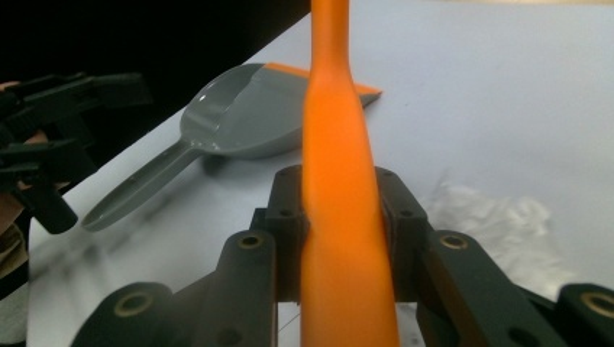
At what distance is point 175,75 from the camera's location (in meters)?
0.70

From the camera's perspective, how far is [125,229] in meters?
0.28

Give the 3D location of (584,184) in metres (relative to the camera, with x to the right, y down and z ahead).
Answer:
(0.148, 0.006, 0.166)

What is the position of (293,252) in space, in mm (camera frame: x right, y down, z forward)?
(-3, 19, 77)

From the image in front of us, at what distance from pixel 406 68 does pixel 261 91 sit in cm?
15.8

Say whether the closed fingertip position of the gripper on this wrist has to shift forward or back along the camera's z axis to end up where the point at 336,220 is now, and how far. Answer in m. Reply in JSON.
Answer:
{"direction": "back", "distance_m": 0.033}

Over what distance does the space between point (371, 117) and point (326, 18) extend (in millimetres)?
178

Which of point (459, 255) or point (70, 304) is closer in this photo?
point (459, 255)

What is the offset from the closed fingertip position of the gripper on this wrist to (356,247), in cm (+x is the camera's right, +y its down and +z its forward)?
(0.3, 1.1, -3.7)

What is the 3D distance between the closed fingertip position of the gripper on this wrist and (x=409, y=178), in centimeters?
11.4

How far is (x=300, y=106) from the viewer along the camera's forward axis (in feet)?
1.01

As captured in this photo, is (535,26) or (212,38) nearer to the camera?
(535,26)

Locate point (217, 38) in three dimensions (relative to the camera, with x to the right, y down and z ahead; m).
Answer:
(-0.206, -0.313, 0.729)

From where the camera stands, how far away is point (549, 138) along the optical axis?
191mm

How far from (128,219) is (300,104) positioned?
0.20 meters

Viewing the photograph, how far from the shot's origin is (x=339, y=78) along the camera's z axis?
0.10 meters

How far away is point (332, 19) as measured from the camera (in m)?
0.09

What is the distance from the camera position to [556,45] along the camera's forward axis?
0.24 metres

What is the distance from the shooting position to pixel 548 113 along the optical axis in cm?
20.3

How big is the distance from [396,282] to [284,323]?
0.12m

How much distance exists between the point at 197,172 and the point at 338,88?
23.8 centimetres

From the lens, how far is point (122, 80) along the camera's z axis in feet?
0.77

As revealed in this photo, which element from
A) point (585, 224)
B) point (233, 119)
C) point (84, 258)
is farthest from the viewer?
point (233, 119)

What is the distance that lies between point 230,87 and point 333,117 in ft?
1.01

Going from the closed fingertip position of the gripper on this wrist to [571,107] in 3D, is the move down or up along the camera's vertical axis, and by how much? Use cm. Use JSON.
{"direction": "up", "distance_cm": 4.8}

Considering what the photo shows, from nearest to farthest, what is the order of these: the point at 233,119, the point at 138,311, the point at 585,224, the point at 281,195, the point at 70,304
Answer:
the point at 138,311, the point at 281,195, the point at 585,224, the point at 70,304, the point at 233,119
